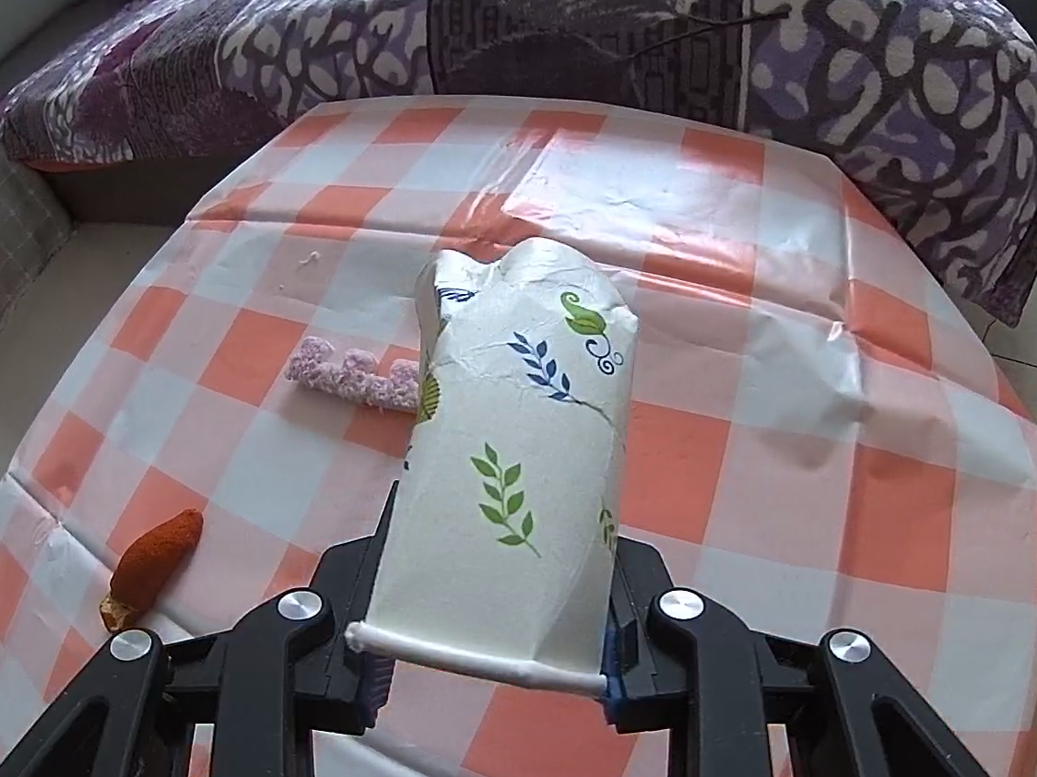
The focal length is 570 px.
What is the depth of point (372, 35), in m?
0.450
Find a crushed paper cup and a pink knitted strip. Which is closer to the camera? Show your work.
Crushed paper cup: pixel (523, 441), depth ≈ 8.7 cm
Pink knitted strip: pixel (357, 381), depth ≈ 26.9 cm
Comparison: 8.7 < 26.9
Closer to the camera: crushed paper cup
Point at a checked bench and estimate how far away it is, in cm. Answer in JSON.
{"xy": [753, 459], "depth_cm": 21.5}
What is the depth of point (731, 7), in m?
0.329
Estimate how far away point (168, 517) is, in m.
0.257
